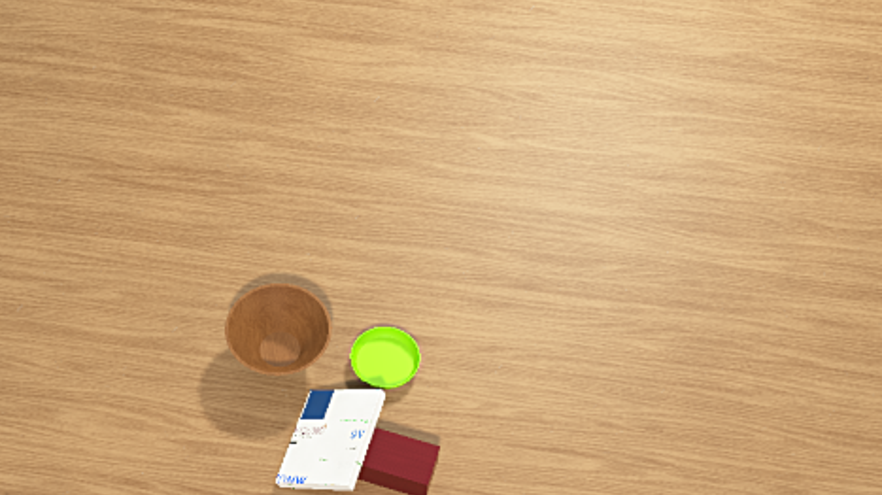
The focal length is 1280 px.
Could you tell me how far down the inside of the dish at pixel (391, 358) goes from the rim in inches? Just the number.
0.4
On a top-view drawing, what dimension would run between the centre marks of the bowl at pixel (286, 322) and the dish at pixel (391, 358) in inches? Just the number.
4.1
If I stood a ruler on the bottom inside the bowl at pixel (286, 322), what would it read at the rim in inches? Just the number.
1.6
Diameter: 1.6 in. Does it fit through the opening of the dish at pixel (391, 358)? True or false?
True.
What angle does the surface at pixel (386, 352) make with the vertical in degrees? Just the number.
90
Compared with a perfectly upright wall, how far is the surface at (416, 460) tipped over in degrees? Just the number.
90
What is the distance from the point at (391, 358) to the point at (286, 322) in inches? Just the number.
4.4
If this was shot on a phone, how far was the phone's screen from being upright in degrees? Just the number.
56
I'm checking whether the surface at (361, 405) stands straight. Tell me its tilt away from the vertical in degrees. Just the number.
59
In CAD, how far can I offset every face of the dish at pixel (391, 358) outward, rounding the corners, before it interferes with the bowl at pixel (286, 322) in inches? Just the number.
1.3
